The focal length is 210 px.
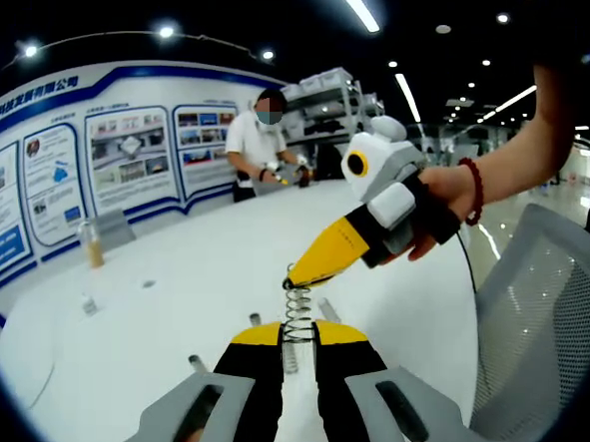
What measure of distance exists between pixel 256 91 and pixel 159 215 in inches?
90.06

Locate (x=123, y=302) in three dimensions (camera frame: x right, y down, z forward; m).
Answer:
(-0.371, 0.176, 0.320)

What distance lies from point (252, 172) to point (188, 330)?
125.9cm

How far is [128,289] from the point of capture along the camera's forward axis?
1.227 ft

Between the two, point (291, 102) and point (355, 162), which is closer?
point (355, 162)

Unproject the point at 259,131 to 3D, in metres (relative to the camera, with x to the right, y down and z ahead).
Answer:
(-0.269, -0.677, 1.481)

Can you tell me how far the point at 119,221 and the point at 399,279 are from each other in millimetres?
1899

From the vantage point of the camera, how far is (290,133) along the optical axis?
2687mm

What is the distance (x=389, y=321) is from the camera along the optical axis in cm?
23.4

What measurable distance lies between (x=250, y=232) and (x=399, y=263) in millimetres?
478

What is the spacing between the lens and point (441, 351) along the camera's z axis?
0.525 ft

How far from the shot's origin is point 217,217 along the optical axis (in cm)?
101.9

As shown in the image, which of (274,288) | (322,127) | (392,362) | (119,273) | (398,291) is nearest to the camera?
(392,362)

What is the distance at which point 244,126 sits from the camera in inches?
56.01

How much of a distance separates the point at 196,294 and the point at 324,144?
2641 mm

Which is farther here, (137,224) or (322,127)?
(322,127)

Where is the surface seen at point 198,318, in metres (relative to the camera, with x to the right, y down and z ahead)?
(-0.154, 0.155, 0.286)

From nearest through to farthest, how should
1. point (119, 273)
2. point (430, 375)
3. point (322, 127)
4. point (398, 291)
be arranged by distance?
point (430, 375), point (398, 291), point (119, 273), point (322, 127)

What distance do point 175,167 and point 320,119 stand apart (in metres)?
2.819

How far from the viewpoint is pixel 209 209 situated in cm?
239.9

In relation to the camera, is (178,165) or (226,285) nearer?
(226,285)

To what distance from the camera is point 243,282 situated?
388 millimetres

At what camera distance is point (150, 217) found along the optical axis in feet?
5.920
